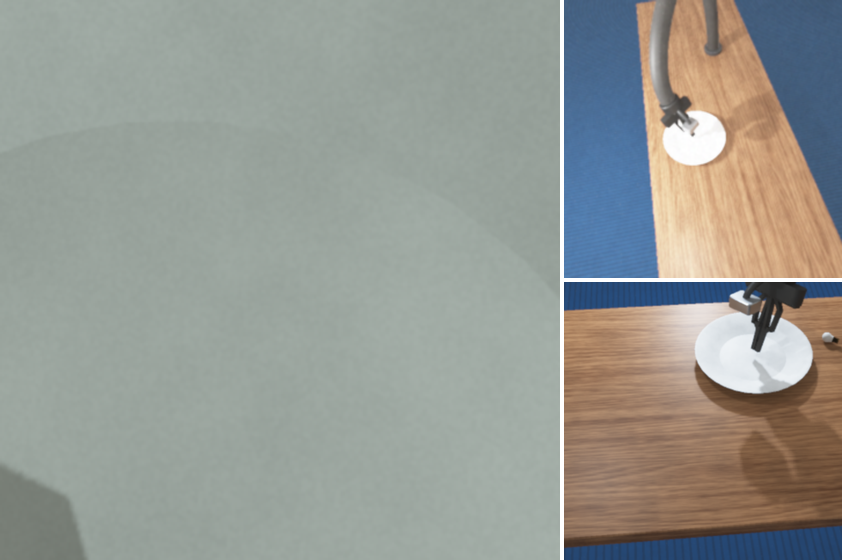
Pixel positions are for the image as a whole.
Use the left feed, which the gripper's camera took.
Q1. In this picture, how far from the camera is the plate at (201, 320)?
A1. Around 12.1 centimetres.

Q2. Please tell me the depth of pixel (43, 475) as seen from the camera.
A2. That's 11.7 centimetres.

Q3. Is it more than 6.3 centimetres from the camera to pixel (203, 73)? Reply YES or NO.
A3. YES

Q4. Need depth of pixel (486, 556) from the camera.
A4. Somewhere near 11.3 centimetres.

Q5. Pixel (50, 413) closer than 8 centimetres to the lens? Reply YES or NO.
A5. NO

